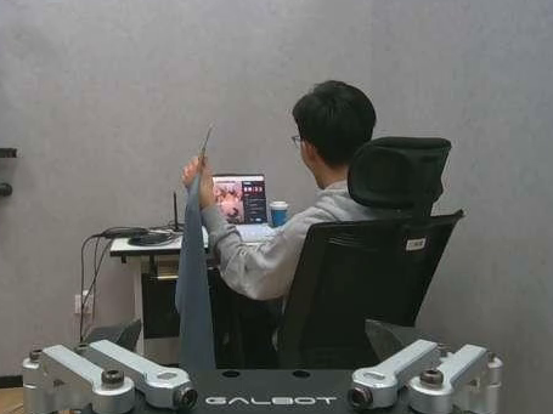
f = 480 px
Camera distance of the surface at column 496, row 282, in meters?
1.633 meters.
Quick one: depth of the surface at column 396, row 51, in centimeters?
221.4 centimeters.
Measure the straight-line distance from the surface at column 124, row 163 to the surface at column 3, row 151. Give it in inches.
20.6 inches.
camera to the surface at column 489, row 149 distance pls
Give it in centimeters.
165.9 centimeters.
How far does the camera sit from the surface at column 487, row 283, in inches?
65.8 inches.
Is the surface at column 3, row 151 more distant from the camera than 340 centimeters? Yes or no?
No.
